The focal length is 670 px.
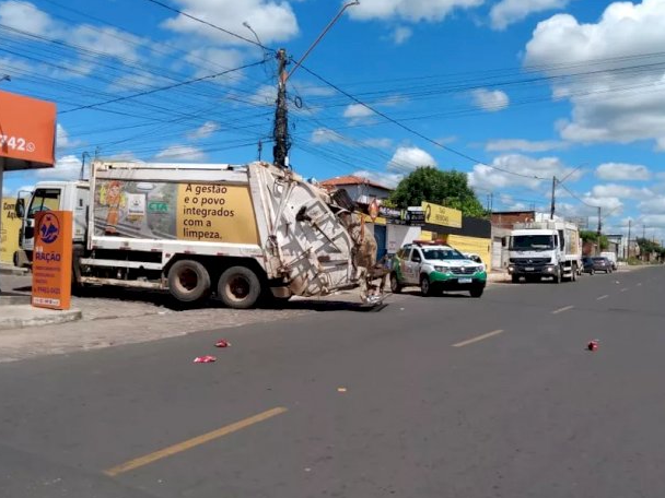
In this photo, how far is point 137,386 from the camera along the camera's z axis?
7.33 meters

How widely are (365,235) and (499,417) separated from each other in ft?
36.8

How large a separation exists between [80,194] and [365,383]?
12801mm

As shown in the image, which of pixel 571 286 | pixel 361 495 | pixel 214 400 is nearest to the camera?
pixel 361 495

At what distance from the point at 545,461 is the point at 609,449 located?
70 centimetres

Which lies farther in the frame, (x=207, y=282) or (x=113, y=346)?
(x=207, y=282)

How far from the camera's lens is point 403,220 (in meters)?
35.9

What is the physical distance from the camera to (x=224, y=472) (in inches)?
183

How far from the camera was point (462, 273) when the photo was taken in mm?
22130

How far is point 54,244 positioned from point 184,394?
7566 mm

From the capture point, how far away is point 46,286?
13.3 meters

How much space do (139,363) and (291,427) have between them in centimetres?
366

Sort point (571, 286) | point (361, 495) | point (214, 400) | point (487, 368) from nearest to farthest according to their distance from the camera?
point (361, 495) → point (214, 400) → point (487, 368) → point (571, 286)

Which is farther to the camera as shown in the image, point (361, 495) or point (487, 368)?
point (487, 368)

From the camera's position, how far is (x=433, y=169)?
60958mm

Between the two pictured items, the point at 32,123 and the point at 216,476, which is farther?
the point at 32,123

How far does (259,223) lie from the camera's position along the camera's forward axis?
50.7ft

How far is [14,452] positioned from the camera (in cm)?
499

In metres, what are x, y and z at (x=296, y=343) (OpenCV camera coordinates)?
(-0.57, 1.51, 10.70)

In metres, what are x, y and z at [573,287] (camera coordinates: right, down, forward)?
(10.93, 1.76, 30.46)

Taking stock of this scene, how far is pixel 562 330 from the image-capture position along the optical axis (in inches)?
518

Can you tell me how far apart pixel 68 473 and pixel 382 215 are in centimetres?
2954

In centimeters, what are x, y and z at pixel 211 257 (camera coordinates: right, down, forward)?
(-288, 20, 1602)
